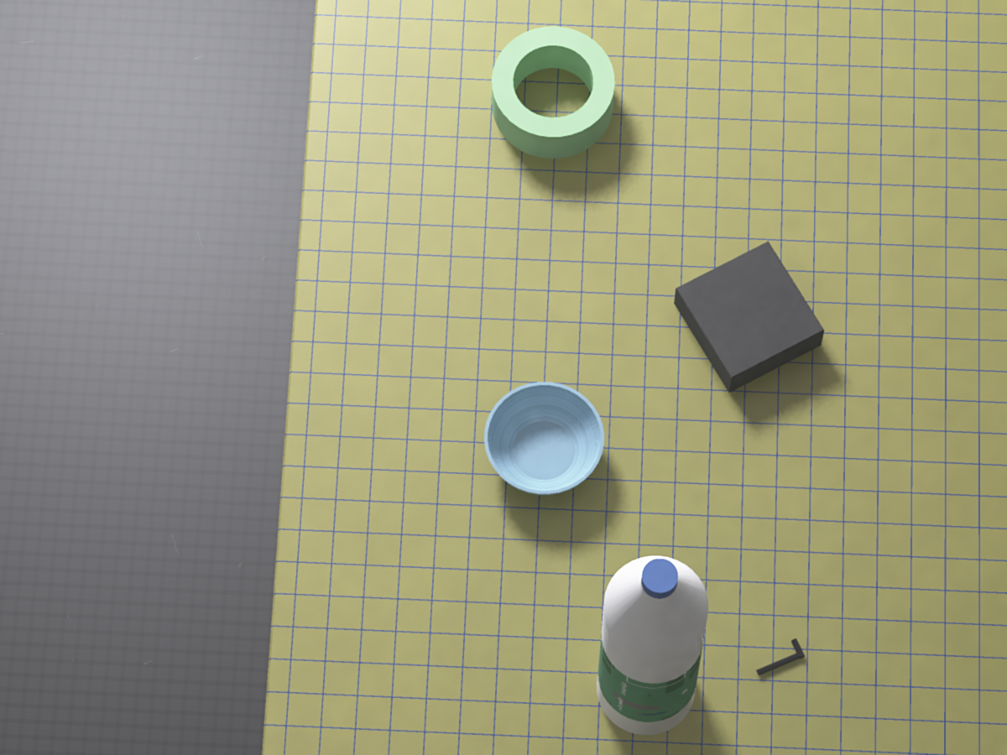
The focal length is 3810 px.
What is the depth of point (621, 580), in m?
3.186
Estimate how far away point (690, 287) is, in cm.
351.8
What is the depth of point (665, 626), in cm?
316.0
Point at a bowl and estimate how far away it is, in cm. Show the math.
Location: (544, 438)
Opposite edges: (503, 397), (585, 478)
Apparent span = sqrt((585 - 503)^2 + (478 - 397)^2) = 115 px
Physical span: about 10.6 cm
Distance = focal length * physical span / apparent span = 3810 * 10.6 / 115 = 351.2 cm
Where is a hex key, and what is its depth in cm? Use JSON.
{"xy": [784, 660], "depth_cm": 341.7}
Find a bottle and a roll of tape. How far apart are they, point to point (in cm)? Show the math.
Bottle: pixel (651, 644), depth: about 317.3 cm
Roll of tape: pixel (558, 55), depth: about 361.8 cm
Gap across the image: about 53.3 cm
Depth gap = 361.8 - 317.3 = 44.5 cm
Distance = sqrt(gap across the image^2 + depth gap^2) = sqrt(53.3^2 + 44.5^2) = 69.4 cm
